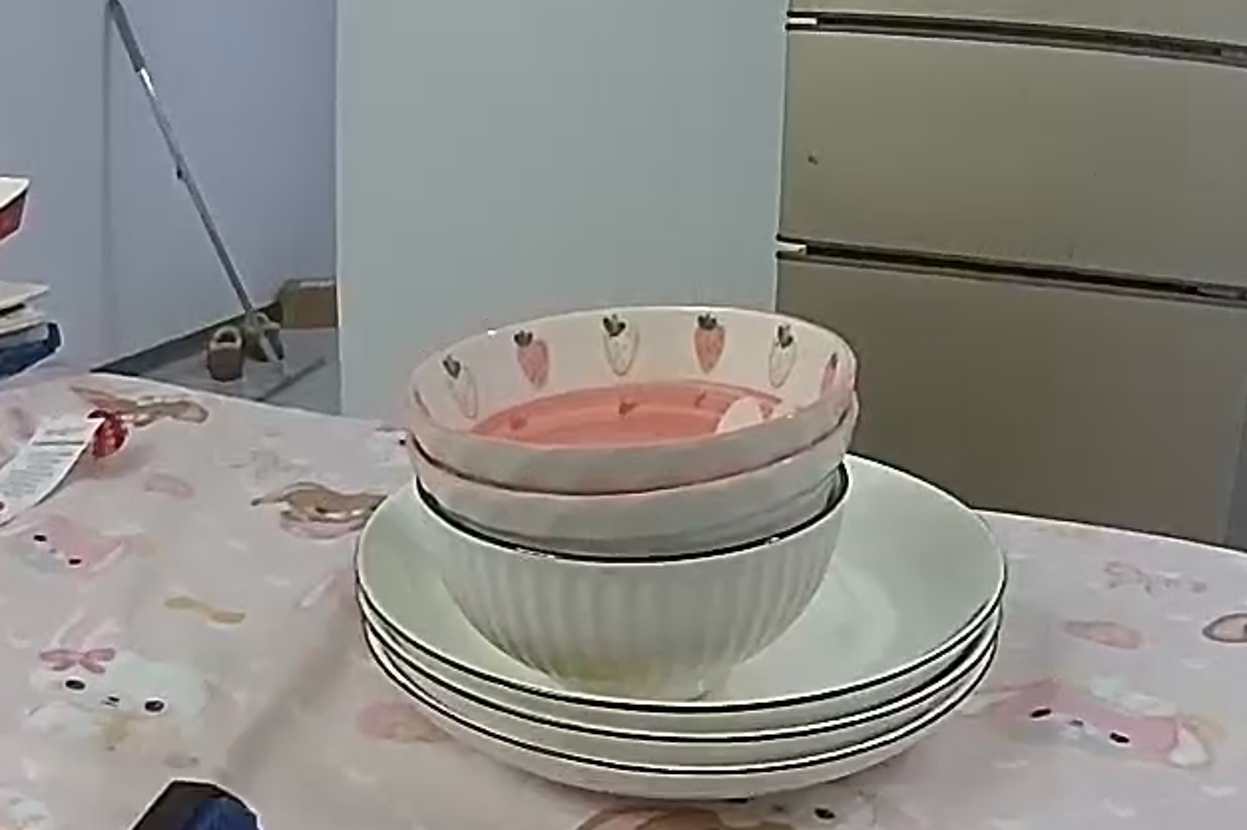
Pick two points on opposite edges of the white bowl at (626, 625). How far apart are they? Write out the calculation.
True span ≈ 9.5 cm
Edge pixels: (454, 601), (820, 582)
Span in the image = √((820 − 454)² + (601 − 582)²) = 366 px
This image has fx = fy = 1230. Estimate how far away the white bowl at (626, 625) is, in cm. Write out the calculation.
Distance from the camera = focal length × true span ÷ span in the image = 1230 × 9.5 ÷ 366 = 31.9 cm
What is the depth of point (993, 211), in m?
1.238
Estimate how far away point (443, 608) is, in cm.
34.4
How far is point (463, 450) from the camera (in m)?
0.280
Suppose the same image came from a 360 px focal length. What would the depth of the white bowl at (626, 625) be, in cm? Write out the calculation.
Distance from the camera = focal length × true span ÷ span in the image = 360 × 9.5 ÷ 366 = 9.3 cm
